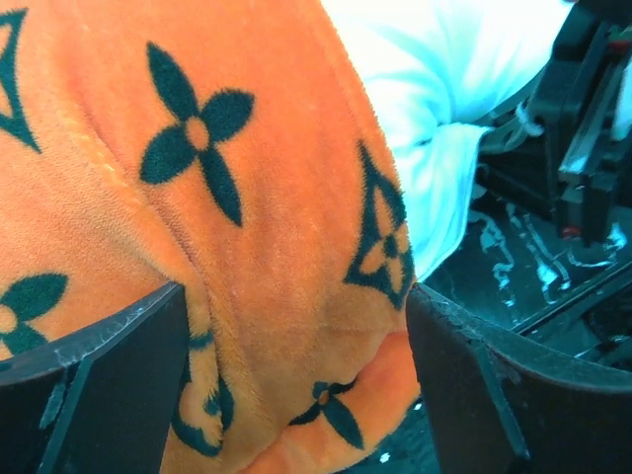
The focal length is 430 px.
Tell me how far into the scene point x=238, y=439 sits, measured from the camera. (in cm) Answer: approx. 16.4 centimeters
Could you estimate how far point x=503, y=168 is from the camera in cm? Answer: approx. 22.9 centimeters
How far is point x=512, y=296 from me, looking through this camera in cm? Answer: approx. 38.9 centimeters
How far apart are point x=507, y=294 and point x=238, y=439 in real space, point to point in cm? Answer: approx. 30.5 centimeters
Point x=503, y=168 is how far from point x=589, y=178 in cm? Answer: approx. 8.4 centimeters
